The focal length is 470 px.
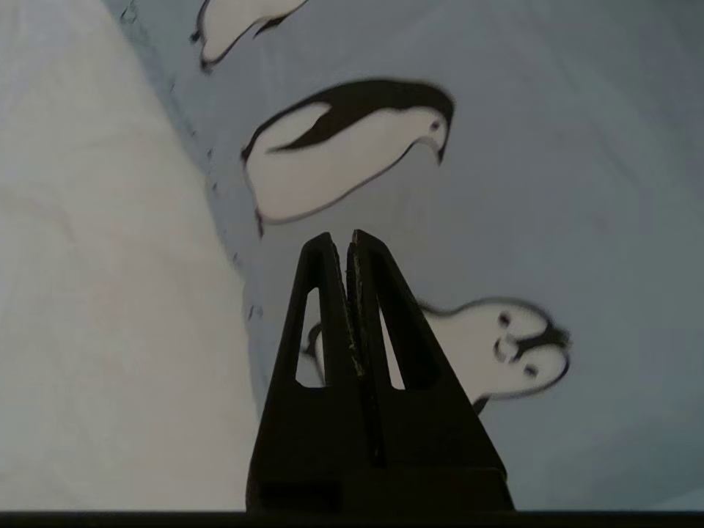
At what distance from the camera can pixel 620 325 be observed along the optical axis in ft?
0.68

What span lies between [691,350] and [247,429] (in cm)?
26.8

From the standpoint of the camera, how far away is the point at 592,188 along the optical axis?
213 mm

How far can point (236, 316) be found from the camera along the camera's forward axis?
1.209 feet

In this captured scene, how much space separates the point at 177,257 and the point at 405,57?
0.25 meters

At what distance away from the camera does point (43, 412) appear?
0.36m

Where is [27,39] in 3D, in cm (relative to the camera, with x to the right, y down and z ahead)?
(-36.6, -25.4, 49.9)

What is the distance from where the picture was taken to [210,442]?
339mm

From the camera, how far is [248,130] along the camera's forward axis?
274mm

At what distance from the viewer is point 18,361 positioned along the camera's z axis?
0.38 meters

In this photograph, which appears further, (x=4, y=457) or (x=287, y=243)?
(x=4, y=457)

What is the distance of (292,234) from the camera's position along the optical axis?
25.2cm

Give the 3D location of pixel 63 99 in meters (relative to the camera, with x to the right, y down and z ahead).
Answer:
(-0.300, -0.171, 0.464)

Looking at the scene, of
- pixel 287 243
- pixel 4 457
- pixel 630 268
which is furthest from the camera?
pixel 4 457

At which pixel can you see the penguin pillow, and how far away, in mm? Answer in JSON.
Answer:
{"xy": [575, 183], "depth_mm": 214}

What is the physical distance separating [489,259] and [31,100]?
0.50 meters

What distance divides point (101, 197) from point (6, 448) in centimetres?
22.5

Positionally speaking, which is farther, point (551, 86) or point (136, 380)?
point (136, 380)
